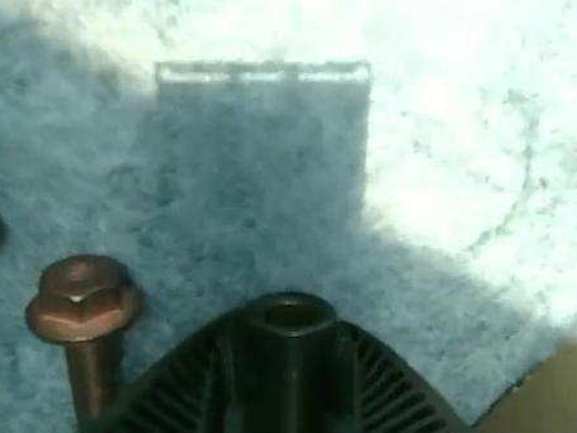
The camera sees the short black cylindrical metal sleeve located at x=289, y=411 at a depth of 11.0cm.
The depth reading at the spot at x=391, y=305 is 11.8cm.
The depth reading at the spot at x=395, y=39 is 9.9cm.
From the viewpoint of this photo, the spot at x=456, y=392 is 12.5cm away.
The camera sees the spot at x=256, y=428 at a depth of 11.6cm.
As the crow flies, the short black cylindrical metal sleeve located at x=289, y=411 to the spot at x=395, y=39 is 7.1cm.
